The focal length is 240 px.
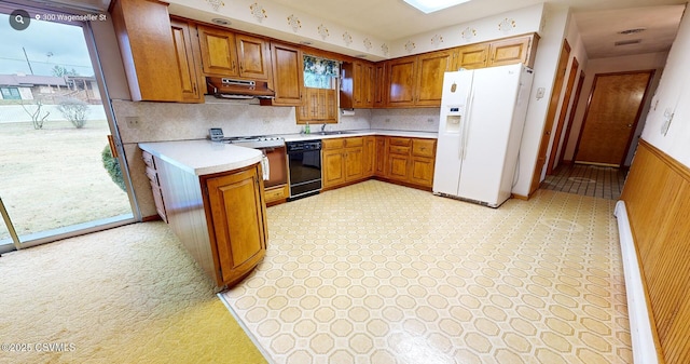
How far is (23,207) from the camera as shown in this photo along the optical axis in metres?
2.40

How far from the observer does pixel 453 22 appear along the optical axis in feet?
11.4

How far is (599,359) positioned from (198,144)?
349cm

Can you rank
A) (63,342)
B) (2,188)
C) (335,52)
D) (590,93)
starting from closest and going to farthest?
1. (63,342)
2. (2,188)
3. (335,52)
4. (590,93)

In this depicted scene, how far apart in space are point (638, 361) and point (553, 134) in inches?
164

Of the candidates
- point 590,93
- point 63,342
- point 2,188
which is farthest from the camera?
point 590,93

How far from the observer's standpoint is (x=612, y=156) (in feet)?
19.4

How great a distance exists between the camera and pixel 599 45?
15.2 ft

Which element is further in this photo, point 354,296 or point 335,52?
point 335,52

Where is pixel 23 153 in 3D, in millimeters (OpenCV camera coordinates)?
(-3041, -265, 2311)

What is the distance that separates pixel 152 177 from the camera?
2631 millimetres

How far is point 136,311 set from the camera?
5.34ft

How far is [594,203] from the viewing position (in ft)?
11.5

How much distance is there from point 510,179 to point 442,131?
122 centimetres

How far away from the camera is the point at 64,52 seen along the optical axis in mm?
2379

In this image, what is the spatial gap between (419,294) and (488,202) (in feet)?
7.16

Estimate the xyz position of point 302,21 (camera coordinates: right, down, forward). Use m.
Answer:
(-0.55, -2.09, 3.18)

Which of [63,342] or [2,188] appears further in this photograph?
[2,188]

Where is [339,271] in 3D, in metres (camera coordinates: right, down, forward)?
(-0.05, 0.73, 2.00)

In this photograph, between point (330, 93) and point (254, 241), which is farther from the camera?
point (330, 93)

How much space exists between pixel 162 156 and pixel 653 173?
406cm

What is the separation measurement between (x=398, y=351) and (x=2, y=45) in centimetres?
392

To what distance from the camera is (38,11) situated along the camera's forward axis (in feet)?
7.19
